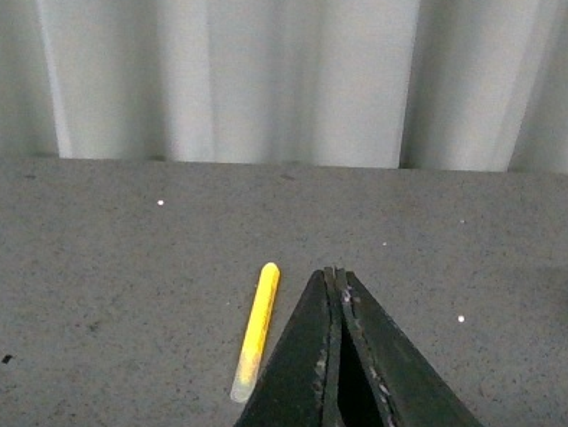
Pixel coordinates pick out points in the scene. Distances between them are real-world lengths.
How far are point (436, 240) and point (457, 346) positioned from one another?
131 millimetres

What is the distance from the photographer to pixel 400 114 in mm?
613

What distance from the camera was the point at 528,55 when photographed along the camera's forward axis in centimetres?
58.5

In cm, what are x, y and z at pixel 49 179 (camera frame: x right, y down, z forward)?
(-25.2, -3.7, 61.2)

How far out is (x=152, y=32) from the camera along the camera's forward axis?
0.583 m

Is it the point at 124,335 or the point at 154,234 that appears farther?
the point at 154,234

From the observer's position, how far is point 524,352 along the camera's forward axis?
17.79 inches

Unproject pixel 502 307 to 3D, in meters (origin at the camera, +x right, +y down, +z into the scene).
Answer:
(0.182, 0.078, 0.489)

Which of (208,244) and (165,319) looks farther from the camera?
(208,244)

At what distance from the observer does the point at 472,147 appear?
0.653m

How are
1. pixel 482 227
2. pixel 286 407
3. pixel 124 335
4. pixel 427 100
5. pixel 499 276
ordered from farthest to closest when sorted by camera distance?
pixel 427 100, pixel 482 227, pixel 499 276, pixel 124 335, pixel 286 407

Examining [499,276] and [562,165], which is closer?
[499,276]

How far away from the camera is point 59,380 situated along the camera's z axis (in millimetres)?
405

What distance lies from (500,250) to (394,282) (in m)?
0.121

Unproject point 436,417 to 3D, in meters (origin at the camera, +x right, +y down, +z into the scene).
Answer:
(0.017, 0.023, 0.068)

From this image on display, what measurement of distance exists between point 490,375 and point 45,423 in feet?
1.022

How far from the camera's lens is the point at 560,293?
509mm

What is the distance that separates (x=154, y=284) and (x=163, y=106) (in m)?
0.229

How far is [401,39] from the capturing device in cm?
55.9

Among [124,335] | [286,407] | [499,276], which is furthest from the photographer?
[499,276]

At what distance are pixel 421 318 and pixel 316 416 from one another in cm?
42.5

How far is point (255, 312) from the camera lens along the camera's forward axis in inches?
17.92

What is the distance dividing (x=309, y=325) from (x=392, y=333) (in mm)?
12
